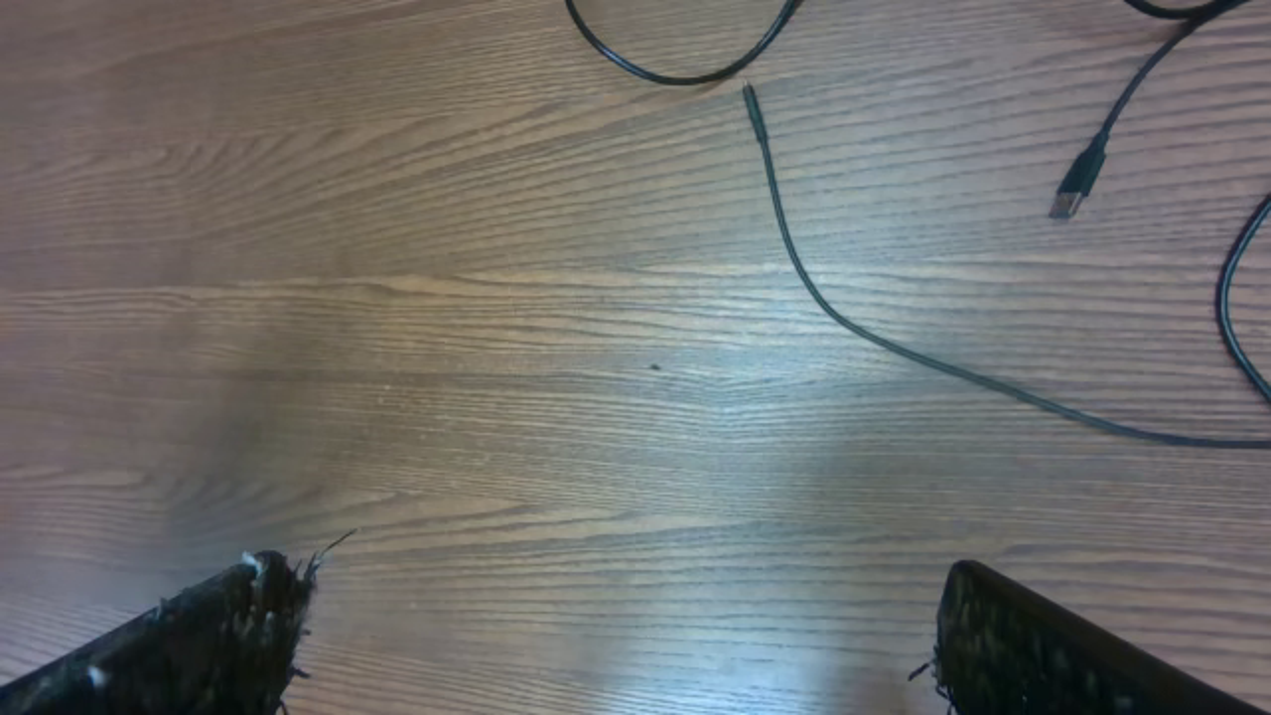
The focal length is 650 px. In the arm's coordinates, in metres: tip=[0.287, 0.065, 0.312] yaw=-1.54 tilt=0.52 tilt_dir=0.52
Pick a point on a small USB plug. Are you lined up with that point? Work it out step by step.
Small USB plug: pixel (1075, 199)
Where the gripper would land: (767, 422)
Error right in the image: about 0.172 m
Error up in the image: about 0.130 m
Image right, in the arm's axes = (cos(yaw), sin(yaw)) = (cos(-1.54), sin(-1.54)) = (0.031, -1.000)
Image up, in the arm's axes = (-sin(yaw), cos(yaw)) = (1.000, 0.031)
Move = error right * image right + error up * image up = 0.172 * (0.031, -1.000) + 0.130 * (1.000, 0.031) = (0.135, -0.168) m
Target = tip + move = (0.287, 0.065) + (0.135, -0.168) = (0.422, -0.103) m
Length of the move = sqrt(0.135^2 + (-0.168)^2) = 0.216 m
Lined up (within 0.02 m)? 0.216 >= 0.02, so no
